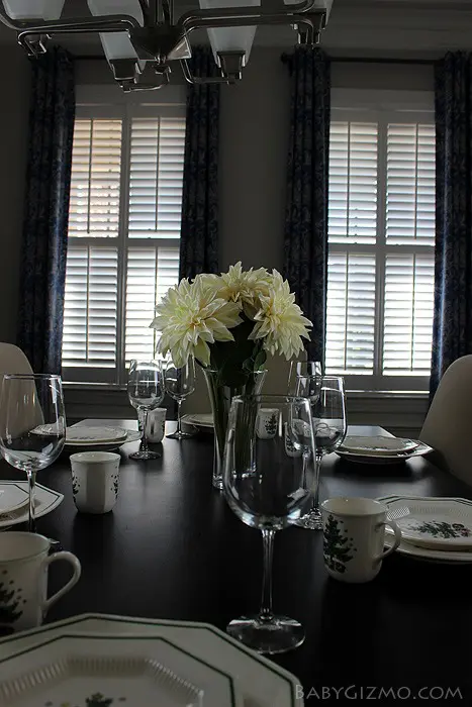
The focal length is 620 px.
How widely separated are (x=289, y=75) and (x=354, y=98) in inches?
16.2

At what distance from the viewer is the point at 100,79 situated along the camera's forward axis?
373 cm

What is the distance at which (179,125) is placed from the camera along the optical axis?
3.72m

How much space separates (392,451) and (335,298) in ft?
7.69

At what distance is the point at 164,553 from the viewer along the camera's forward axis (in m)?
0.84

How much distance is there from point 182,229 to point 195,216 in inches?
4.2

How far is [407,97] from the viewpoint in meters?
3.70

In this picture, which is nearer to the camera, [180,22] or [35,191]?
[180,22]

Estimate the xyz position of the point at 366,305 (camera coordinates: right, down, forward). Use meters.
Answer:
(0.79, -0.29, 3.75)

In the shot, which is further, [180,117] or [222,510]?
[180,117]

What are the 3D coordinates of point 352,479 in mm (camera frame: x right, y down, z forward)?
(245, 266, 1306)

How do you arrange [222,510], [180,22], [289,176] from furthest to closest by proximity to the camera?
[289,176]
[180,22]
[222,510]

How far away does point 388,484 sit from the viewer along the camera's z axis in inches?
49.9

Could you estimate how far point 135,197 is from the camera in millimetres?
3787

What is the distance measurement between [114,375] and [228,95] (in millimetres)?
1818

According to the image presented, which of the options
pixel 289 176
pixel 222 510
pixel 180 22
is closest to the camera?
pixel 222 510

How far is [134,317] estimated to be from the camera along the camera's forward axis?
3.78 m

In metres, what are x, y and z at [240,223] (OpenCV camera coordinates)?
(0.02, -0.78, 3.72)

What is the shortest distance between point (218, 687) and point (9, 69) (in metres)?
4.10

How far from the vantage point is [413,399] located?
12.2 feet

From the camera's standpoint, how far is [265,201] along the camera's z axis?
372 centimetres

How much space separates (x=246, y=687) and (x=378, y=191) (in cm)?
363

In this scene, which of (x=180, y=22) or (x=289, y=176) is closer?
(x=180, y=22)
